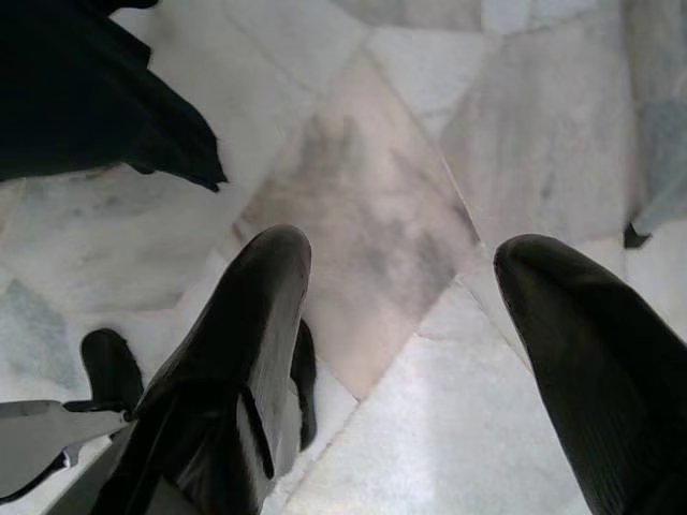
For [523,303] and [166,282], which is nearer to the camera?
[523,303]

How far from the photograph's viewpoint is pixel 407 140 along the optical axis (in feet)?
2.021

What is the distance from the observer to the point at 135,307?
640mm

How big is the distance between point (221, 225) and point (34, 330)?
1.096 ft

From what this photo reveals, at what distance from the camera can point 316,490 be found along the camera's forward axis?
635 mm

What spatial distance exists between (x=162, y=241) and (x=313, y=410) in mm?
331

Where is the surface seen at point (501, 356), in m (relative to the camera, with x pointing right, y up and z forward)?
(0.221, -0.145, 0.606)

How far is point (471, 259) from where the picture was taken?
61.0 centimetres

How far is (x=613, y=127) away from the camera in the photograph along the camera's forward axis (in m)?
0.593

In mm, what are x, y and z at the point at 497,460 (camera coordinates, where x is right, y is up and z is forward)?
(217, -295, 613)

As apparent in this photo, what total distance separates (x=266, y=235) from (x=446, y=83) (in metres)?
0.590

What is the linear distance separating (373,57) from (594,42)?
305 mm

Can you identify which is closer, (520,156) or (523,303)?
(523,303)

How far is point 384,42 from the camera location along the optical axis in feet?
2.021

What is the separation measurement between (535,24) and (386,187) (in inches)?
12.11

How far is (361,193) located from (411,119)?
127 mm

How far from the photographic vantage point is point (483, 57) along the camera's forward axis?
60.9 centimetres

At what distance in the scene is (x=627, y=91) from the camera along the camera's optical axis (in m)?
0.589

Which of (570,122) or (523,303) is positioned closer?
(523,303)

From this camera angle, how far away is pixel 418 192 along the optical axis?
61.5 cm

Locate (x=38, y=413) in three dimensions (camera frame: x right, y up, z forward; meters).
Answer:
(-0.308, -0.161, 0.432)
